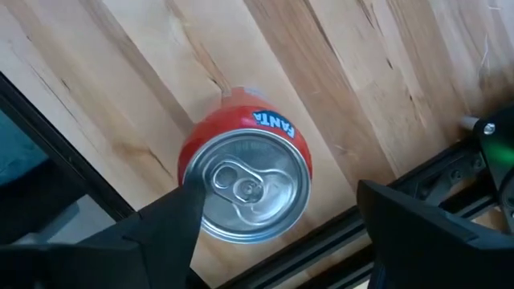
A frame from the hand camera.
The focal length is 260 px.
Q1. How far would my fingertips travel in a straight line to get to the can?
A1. approximately 2 cm

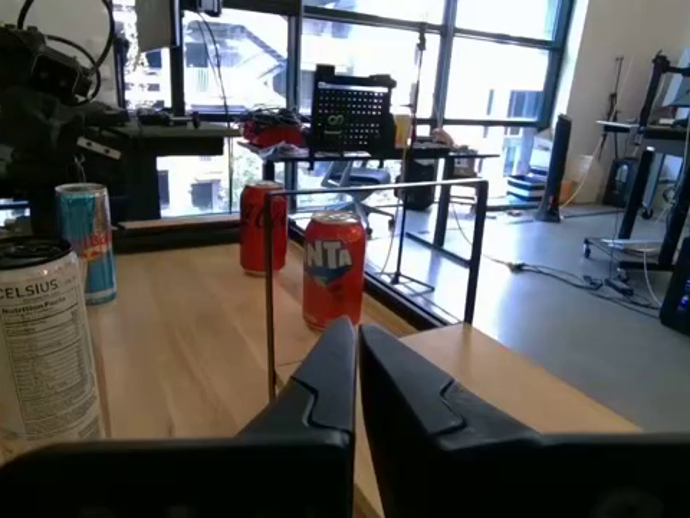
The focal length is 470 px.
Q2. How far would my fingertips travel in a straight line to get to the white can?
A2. approximately 21 cm

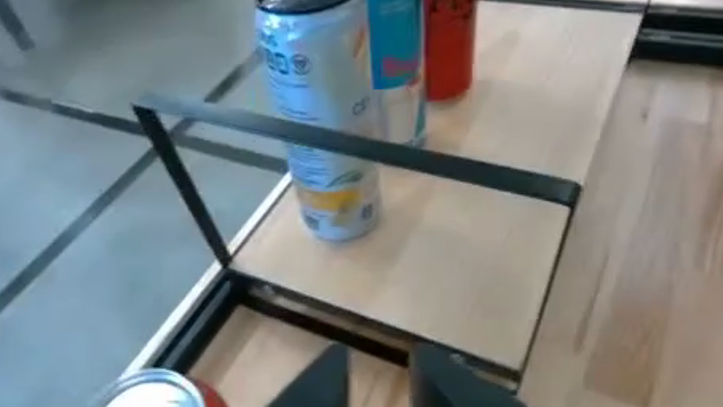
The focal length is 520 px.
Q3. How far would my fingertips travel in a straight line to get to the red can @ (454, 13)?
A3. approximately 35 cm

